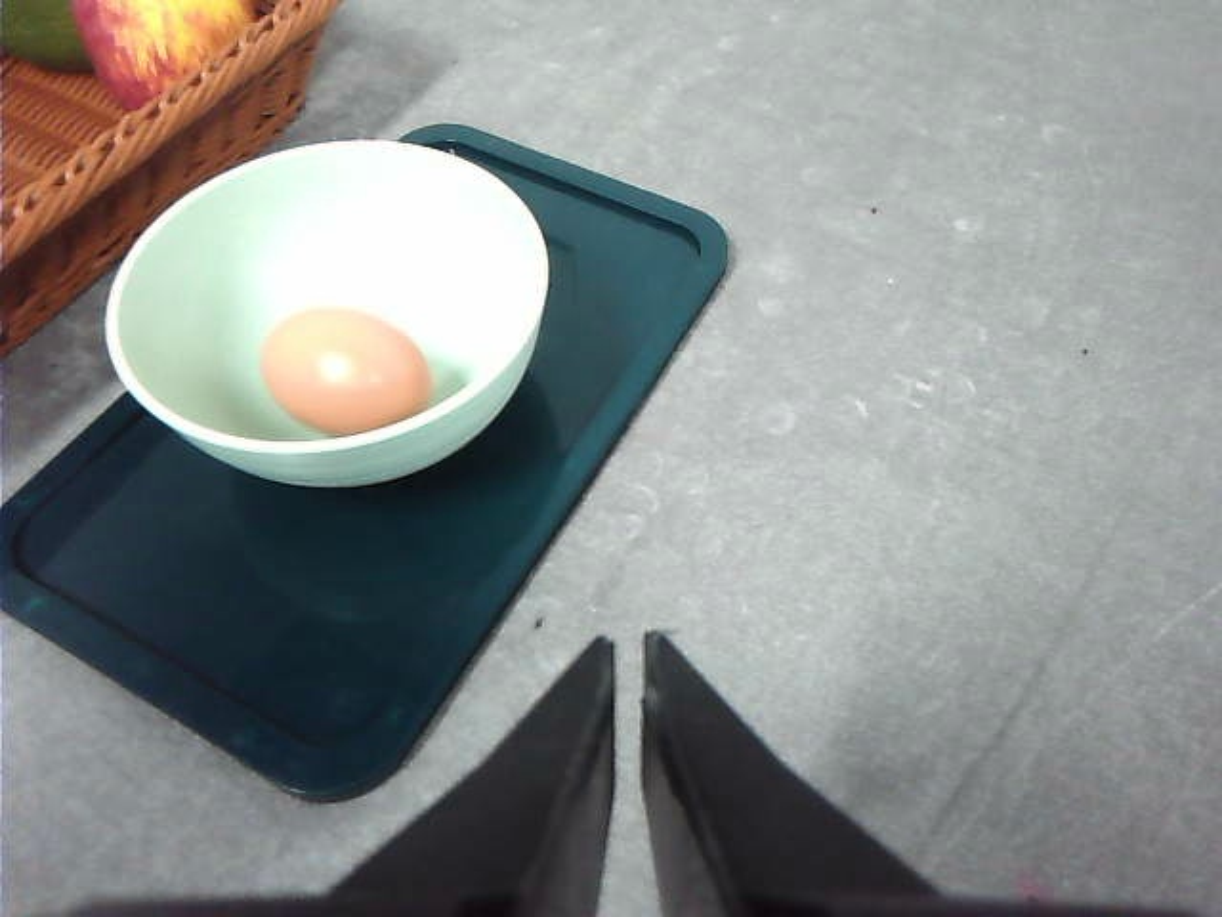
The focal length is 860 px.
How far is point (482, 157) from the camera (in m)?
0.39
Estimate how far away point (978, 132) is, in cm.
41.7
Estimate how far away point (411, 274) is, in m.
0.32
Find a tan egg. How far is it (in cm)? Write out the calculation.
Location: (348, 371)
Opposite edges: (262, 371), (430, 371)
Apparent span = 430 - 262 = 168 px
True span ≈ 5.3 cm
Depth = focal length · true span / apparent span = 860 · 5.3 / 168 = 27.1 cm
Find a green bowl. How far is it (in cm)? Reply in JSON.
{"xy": [440, 232], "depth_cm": 30.7}
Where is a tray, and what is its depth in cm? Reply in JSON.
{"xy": [573, 440], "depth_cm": 31.0}
